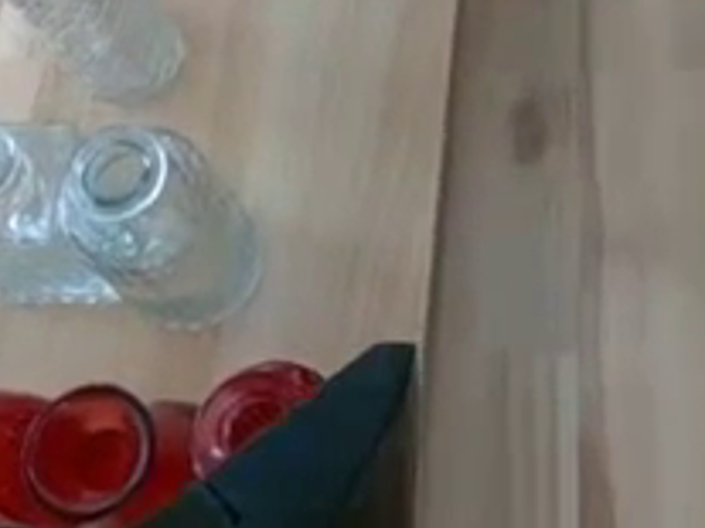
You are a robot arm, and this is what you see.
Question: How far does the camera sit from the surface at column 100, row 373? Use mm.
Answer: ~480 millimeters.

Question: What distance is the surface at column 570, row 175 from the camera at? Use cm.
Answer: ~51.8 centimeters.

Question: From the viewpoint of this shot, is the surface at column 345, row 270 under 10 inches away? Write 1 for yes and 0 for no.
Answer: 0

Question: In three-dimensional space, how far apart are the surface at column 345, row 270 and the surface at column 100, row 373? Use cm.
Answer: ~11.0 centimeters.

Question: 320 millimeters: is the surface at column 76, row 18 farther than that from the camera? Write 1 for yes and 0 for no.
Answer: 1

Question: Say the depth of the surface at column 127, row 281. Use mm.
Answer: ~434 millimeters.

